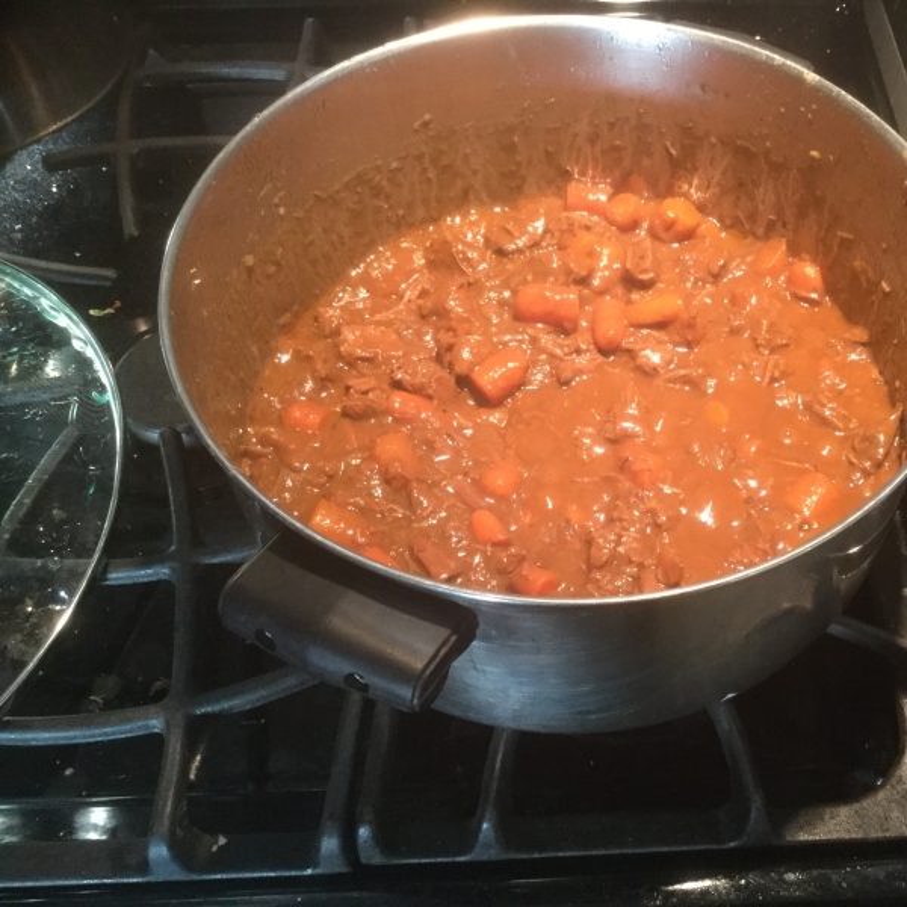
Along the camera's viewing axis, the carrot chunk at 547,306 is 0.612 meters out.
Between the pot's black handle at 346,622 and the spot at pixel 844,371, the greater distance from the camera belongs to the spot at pixel 844,371.
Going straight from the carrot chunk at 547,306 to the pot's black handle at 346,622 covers 0.240 meters.
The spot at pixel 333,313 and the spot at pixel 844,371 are 0.237 meters apart.
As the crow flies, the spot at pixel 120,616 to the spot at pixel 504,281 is 0.237 meters.
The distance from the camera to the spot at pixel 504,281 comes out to 0.635 meters.
